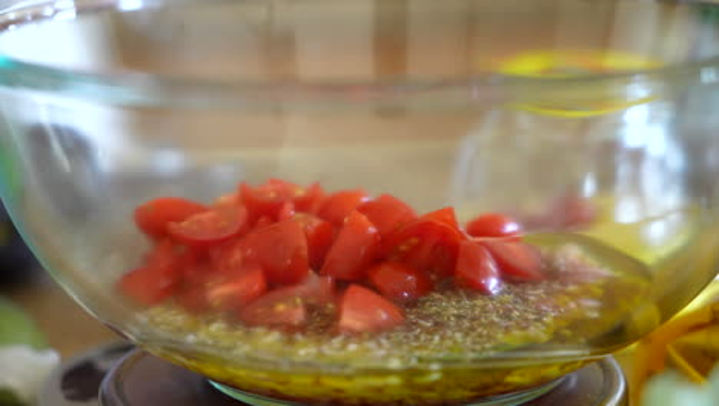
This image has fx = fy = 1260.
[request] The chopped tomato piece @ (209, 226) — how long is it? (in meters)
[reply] Estimated 0.024 m.
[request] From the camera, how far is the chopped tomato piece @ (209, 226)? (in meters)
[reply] The depth is 0.392 m.
